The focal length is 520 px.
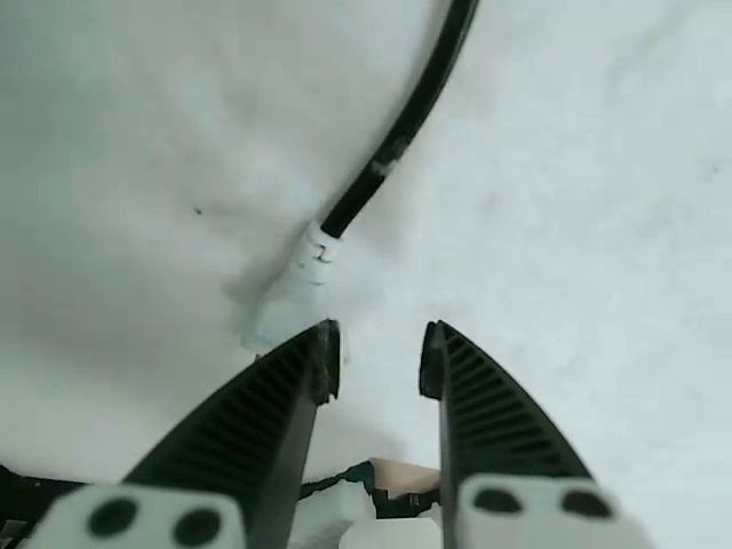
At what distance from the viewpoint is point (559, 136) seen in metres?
0.11

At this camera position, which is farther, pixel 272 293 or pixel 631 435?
pixel 631 435

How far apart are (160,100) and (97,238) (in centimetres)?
4.5

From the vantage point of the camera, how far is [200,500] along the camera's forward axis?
7.5 cm

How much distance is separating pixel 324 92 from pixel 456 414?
0.221 ft

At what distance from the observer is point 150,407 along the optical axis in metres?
0.19

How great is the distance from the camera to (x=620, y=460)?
0.663ft

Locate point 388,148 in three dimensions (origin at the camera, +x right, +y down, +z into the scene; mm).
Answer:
(6, -26, 111)

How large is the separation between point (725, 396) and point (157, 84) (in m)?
0.19

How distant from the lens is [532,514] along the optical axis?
7.3 centimetres

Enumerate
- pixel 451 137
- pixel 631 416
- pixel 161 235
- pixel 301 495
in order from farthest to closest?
pixel 301 495
pixel 631 416
pixel 161 235
pixel 451 137

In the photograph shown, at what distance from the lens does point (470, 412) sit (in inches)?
3.83

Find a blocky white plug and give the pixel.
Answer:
[293,299]

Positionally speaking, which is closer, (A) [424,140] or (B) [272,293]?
(A) [424,140]

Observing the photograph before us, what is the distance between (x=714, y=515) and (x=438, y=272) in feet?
0.68

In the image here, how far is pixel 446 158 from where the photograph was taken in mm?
113

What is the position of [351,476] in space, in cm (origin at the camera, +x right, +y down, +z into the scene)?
(-0.3, 8.4, 20.9)

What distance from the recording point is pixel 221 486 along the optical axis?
0.08 m
